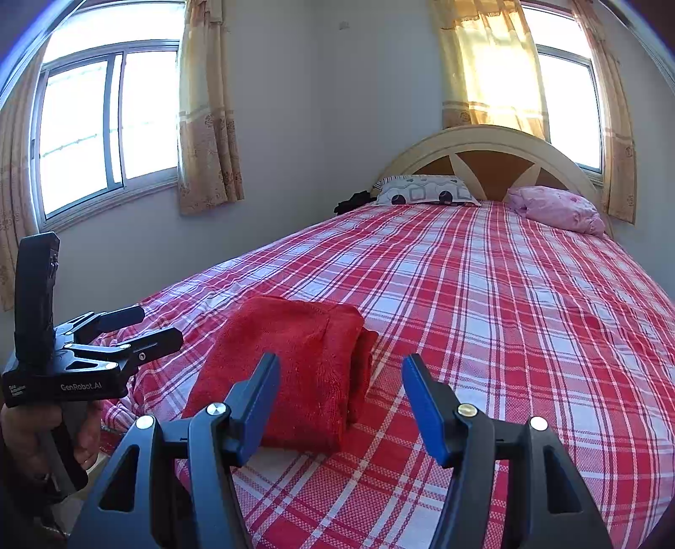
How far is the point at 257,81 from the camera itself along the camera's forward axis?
4.376 feet

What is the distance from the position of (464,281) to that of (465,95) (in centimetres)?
162.2

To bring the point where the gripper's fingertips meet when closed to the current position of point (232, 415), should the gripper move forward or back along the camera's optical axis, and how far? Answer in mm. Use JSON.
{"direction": "back", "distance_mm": 56}

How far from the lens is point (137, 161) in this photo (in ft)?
3.153

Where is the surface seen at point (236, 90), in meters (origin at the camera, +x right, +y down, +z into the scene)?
(-0.688, -1.331, 1.233)

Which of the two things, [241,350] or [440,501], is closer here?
[440,501]

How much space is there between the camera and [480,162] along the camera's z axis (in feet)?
4.648

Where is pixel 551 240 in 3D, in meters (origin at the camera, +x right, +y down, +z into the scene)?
(0.841, -0.202, 0.764)

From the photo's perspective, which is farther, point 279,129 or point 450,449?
point 279,129

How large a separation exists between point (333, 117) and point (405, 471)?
7.823 ft

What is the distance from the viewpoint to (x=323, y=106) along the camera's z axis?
1.877 metres

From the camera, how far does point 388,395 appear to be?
27.5 cm

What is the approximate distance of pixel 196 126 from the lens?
104.3 cm

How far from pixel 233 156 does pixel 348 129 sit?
1051 millimetres

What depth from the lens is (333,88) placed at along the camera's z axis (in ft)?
5.727

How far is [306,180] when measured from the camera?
2.036m

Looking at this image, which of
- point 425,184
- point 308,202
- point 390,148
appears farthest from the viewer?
point 308,202

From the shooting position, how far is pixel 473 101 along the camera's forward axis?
1244mm

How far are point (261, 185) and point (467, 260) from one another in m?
1.503

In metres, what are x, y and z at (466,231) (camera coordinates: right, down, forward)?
(0.462, -0.218, 0.851)

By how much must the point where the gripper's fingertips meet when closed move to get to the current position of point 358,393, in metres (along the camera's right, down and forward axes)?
(0.018, 0.070, 0.125)

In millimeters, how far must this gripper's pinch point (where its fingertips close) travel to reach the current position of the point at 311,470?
152

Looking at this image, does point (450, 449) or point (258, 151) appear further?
point (258, 151)

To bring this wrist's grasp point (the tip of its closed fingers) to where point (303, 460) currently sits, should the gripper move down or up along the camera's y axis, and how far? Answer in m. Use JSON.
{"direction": "down", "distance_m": 0.126}

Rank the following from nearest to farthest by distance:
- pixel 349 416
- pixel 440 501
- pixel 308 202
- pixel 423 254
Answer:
pixel 440 501
pixel 349 416
pixel 423 254
pixel 308 202

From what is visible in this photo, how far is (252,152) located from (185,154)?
0.516 m

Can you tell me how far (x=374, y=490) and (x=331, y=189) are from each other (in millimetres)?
2314
